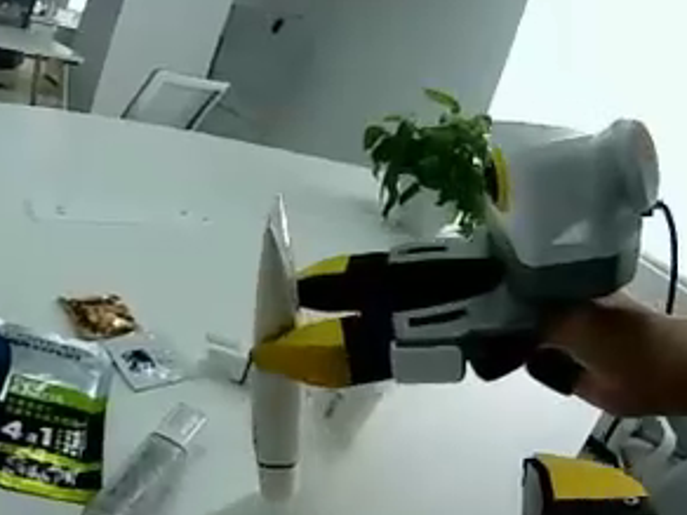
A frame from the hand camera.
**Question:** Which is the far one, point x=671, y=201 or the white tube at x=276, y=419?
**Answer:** Point x=671, y=201.

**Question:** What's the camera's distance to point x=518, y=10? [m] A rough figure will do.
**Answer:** Around 2.5 m.

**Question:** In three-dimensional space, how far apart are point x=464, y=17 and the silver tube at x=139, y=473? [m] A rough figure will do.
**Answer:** Around 3.0 m.

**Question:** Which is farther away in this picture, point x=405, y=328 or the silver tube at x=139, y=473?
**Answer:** The silver tube at x=139, y=473.

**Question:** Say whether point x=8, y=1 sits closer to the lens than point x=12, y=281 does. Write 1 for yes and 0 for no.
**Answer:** 0

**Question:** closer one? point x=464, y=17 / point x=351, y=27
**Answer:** Point x=464, y=17.

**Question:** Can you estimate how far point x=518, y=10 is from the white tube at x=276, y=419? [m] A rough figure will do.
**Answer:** Around 2.9 m.

